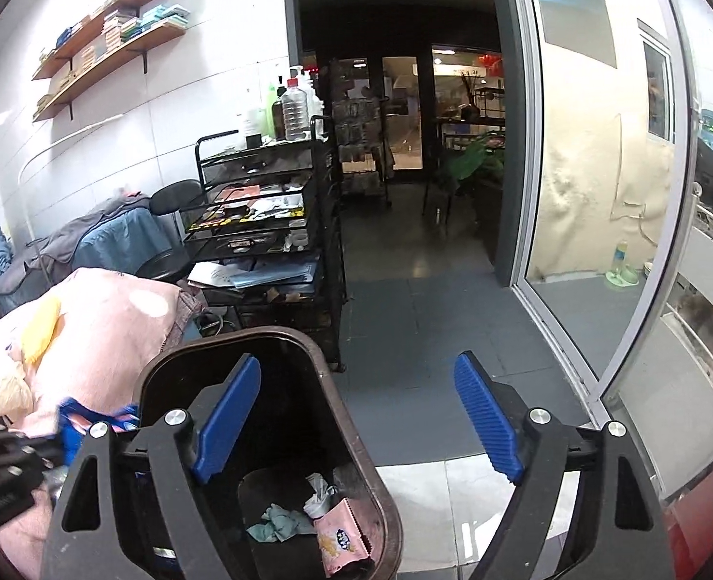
Question: Could you estimate how far the surface at (579,345) is from the camera, in cm? Just the number.
Answer: 97.1

Question: how far apart the surface at (245,190) and the surface at (152,262)
In cm, please. Just the number.
Answer: 72.7

Question: Find which of the surface at (560,139) and the surface at (245,190) lies farther from the camera.
Answer: surface at (560,139)

Question: What depth does the camera see the surface at (321,487) at, in cm? Just the number.
Answer: 41.5

Question: Please compute the straight-line distance between the surface at (321,487) and the surface at (460,249). In cm, please. Just the number.
Answer: 189.2

Question: Estimate, in the real 3D scene, the distance from the surface at (560,139) to the surface at (264,436). In cm, please. Just the number.
Answer: 153.9

Question: What's nearer the camera in this picture, the surface at (460,249) or the surface at (152,262)?
Answer: surface at (152,262)

